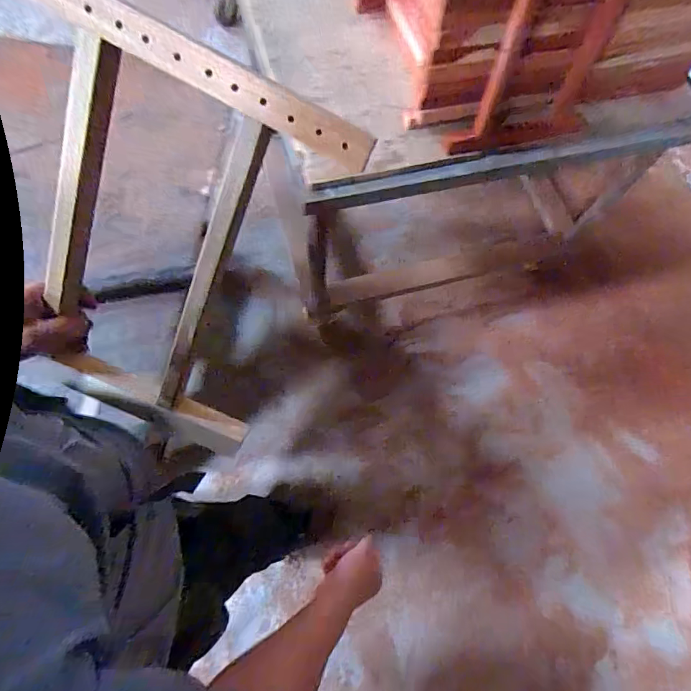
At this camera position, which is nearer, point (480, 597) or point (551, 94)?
point (551, 94)

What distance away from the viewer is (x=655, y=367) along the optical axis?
153.7 cm

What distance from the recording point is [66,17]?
1.130ft

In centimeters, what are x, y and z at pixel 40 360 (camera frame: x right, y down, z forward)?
(-32.4, 1.5, 50.2)

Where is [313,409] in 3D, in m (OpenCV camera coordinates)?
(-0.094, 0.203, 1.408)

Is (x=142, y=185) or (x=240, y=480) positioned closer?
(x=142, y=185)

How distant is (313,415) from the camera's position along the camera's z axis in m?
1.400

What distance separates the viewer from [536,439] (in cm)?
134.0

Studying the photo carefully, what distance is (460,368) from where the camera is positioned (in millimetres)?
1444

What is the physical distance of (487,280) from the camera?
4.845 feet

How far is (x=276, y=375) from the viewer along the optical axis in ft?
4.690

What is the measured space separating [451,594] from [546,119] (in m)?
1.219

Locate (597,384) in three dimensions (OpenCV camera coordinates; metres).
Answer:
(0.889, 0.137, 1.460)

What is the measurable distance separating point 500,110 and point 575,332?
0.945m

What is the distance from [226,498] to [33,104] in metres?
1.077

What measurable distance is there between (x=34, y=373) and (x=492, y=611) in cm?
119.8

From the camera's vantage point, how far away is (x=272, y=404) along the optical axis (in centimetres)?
139.8

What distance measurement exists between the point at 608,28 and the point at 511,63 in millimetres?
182

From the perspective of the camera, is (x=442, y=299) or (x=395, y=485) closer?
(x=395, y=485)

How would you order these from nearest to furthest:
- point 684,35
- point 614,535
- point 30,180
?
point 30,180 < point 684,35 < point 614,535

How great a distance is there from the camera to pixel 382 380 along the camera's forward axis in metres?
1.452

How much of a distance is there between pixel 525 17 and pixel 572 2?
0.287 ft

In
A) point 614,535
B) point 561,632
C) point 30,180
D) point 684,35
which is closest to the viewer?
point 30,180
